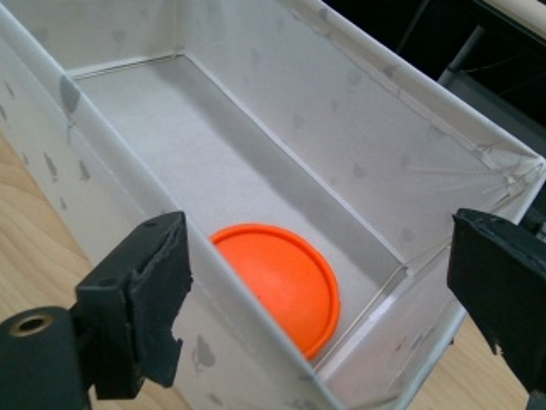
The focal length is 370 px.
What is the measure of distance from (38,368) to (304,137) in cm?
43.7

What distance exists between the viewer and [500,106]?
1427mm

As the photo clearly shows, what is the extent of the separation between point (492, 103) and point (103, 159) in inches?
63.95

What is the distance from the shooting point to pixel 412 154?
14.78 inches

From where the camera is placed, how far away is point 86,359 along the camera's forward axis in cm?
6.2

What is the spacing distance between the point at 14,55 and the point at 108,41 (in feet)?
0.928

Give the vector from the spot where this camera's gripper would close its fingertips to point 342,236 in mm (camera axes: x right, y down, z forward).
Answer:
(67, 30, 318)

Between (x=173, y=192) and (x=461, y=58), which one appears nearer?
(x=173, y=192)

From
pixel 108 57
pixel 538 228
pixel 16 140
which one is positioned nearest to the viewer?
pixel 16 140

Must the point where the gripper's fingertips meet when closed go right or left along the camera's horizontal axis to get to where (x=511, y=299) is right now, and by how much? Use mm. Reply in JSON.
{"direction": "right", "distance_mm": 33}

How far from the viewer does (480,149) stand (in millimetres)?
325

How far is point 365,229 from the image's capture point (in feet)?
1.459

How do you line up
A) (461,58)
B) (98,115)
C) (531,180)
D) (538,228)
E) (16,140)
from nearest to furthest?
1. (98,115)
2. (531,180)
3. (16,140)
4. (461,58)
5. (538,228)

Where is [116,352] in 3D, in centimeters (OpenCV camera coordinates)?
(-2.7, 2.6, 6.5)

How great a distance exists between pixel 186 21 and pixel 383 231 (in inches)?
15.42

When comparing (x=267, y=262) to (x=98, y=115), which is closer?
(x=98, y=115)

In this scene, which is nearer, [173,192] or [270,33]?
[173,192]

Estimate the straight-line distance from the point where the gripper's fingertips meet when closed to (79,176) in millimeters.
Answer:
187

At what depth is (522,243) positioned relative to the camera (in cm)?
7.2

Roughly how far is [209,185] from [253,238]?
8.9 cm

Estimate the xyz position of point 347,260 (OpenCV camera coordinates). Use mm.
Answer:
(83, 62, 412)

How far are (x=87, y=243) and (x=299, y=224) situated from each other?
0.216 meters

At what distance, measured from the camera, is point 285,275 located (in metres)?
0.364

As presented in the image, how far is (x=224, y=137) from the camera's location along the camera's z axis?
47.7cm

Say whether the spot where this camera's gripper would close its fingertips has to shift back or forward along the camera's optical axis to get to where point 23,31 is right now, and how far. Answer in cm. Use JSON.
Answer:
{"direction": "forward", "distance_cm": 9.6}

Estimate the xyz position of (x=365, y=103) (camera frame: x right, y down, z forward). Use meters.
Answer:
(0.099, -0.107, 0.388)

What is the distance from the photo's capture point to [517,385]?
37.4 centimetres
